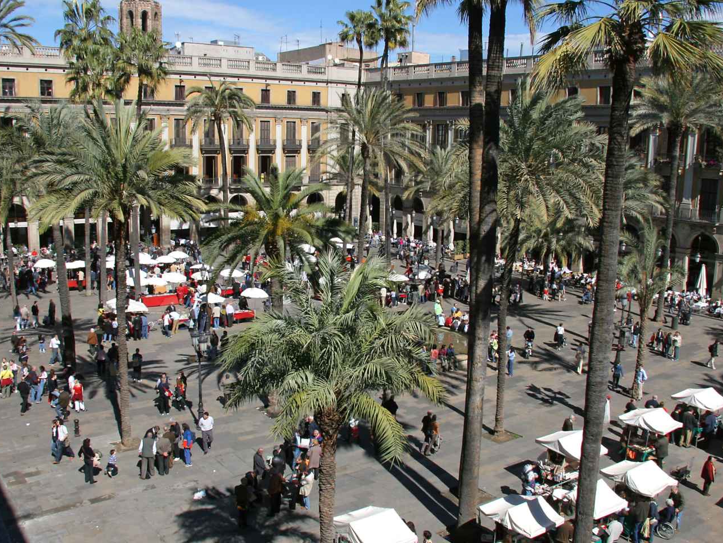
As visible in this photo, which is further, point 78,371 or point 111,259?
point 111,259

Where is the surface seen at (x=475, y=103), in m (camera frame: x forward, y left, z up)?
(15.58, -2.51, 3.68)

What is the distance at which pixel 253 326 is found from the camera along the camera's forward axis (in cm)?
1194

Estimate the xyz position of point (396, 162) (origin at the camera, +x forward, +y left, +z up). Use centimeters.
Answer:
(3708, -182, 572)

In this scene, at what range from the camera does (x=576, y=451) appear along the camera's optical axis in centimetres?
1781

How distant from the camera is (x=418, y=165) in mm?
35032

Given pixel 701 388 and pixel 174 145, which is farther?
pixel 174 145

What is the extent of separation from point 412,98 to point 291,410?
53.2 metres

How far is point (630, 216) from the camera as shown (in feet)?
140

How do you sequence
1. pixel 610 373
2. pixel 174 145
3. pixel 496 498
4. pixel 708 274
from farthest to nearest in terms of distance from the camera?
1. pixel 174 145
2. pixel 708 274
3. pixel 610 373
4. pixel 496 498

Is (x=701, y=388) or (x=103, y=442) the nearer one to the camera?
(x=103, y=442)

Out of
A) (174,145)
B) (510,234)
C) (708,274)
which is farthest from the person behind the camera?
(174,145)

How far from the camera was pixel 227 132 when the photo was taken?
189ft

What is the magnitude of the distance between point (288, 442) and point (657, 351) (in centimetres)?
1961

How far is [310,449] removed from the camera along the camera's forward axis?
17.8 m

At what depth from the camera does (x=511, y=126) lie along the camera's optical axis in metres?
21.7

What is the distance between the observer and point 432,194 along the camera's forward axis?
184 ft

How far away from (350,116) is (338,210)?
31.2 m

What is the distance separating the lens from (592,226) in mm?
24336

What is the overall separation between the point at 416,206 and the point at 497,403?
4128cm

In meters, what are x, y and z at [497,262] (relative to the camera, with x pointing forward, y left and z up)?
(45.45, -8.69, 0.56)

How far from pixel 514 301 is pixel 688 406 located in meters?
17.0

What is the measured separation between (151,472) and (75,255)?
1136 inches
